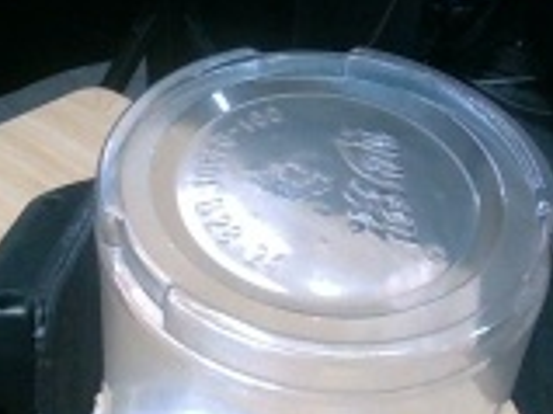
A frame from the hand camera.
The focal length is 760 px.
The distance between the lens and the surface at x=158, y=172 is 8.4 centimetres.
Seen from the camera, the surface at x=325, y=259 lies at a depth of 7.9 centimetres.
The distance separating the surface at x=252, y=287 and the surface at x=158, y=172 is roughly 1.8 centimetres.
Looking through the camera, the surface at x=8, y=297 is about 7.0 centimetres away.
